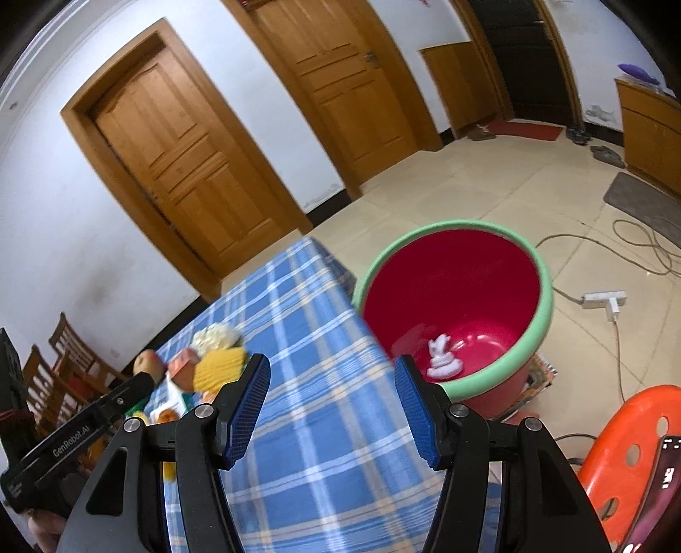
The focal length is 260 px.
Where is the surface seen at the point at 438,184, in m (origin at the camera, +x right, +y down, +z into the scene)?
(0.655, -0.671, 1.477)

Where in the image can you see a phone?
(662, 481)

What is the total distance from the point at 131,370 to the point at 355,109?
3.010 m

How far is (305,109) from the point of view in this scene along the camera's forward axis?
141.5cm

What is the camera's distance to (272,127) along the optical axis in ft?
4.630

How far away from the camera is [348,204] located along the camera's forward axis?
187.2 cm

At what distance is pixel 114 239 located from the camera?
133.0cm

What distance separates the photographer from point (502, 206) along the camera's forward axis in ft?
3.468

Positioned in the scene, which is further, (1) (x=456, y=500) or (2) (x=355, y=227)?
(2) (x=355, y=227)

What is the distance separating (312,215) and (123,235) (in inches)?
54.78

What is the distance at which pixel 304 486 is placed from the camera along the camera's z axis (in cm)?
17.4

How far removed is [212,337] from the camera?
32.7 cm

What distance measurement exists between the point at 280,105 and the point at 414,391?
179.6 cm

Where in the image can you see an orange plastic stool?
(630, 438)

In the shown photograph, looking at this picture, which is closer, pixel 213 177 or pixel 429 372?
pixel 429 372

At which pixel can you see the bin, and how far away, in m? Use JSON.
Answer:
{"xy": [545, 306], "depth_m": 0.177}

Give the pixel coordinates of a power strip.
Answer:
[605, 300]

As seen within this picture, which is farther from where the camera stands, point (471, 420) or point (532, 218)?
point (532, 218)

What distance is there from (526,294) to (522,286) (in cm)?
1.3

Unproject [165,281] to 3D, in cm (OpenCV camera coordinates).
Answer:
(-124.0, -6.7, 164.5)

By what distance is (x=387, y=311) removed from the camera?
38.3 centimetres
